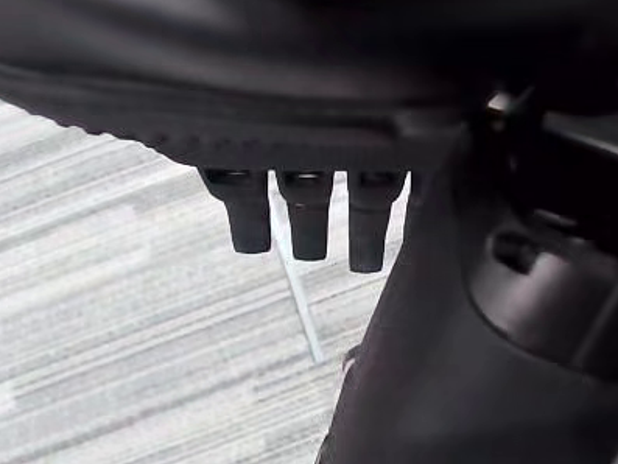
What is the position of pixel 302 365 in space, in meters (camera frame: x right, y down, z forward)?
(-0.009, 0.175, 0.609)

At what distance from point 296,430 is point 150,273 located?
0.969ft

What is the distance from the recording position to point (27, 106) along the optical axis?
0.072 m

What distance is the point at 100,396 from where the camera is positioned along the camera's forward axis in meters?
0.652

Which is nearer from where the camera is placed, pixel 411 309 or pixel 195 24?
pixel 195 24

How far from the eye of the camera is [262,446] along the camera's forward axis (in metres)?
0.597

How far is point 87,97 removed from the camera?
6.6 centimetres

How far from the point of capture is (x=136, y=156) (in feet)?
2.369

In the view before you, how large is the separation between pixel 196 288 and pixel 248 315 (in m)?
0.082

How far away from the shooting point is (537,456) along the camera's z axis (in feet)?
0.199

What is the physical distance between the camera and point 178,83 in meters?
0.058

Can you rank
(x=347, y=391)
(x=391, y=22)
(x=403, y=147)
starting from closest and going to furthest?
(x=391, y=22), (x=403, y=147), (x=347, y=391)

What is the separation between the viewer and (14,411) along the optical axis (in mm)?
670

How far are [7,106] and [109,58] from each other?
0.865 m

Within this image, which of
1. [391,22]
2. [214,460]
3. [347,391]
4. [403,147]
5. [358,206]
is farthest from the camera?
[214,460]

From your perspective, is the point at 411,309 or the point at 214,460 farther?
the point at 214,460

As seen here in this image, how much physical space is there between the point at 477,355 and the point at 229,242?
62.0 centimetres

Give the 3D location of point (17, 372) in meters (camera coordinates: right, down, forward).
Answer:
(-0.398, 0.196, 0.682)

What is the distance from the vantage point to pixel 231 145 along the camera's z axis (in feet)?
0.259

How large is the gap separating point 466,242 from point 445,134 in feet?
0.053

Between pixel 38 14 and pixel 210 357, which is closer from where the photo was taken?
pixel 38 14

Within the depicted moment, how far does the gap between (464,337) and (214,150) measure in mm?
51

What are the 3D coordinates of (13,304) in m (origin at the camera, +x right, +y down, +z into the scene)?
(-0.415, 0.104, 0.706)
